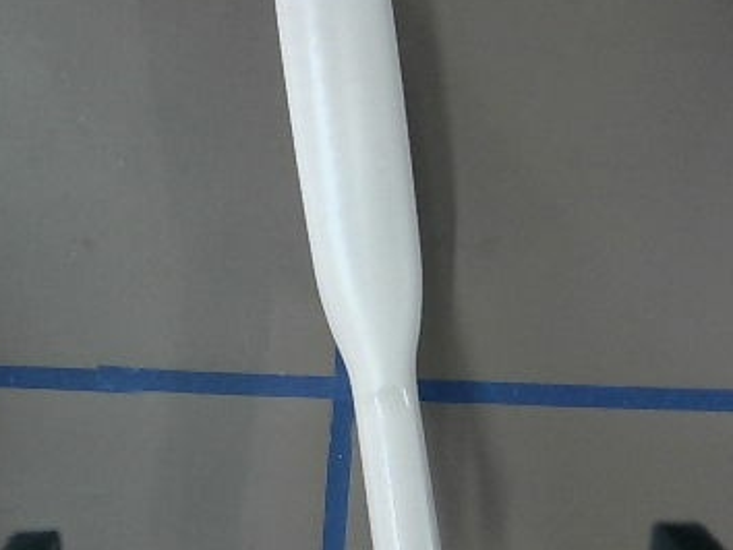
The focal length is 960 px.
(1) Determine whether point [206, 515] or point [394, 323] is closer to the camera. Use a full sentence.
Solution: Between point [206, 515] and point [394, 323], the one more in the foreground is point [394, 323].
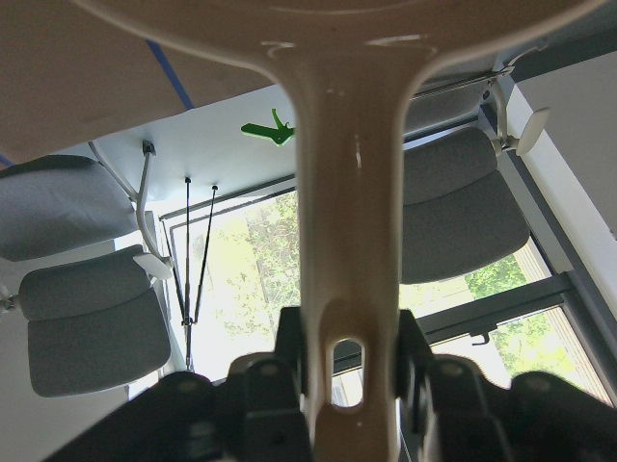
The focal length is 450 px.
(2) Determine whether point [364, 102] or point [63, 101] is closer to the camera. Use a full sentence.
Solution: Between point [364, 102] and point [63, 101], the one more in the foreground is point [364, 102].
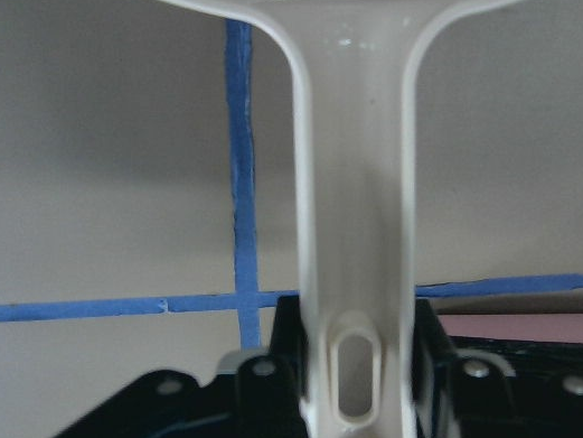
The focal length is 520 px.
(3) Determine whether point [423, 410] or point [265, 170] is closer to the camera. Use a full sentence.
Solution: Between point [423, 410] and point [265, 170], the one more in the foreground is point [423, 410].
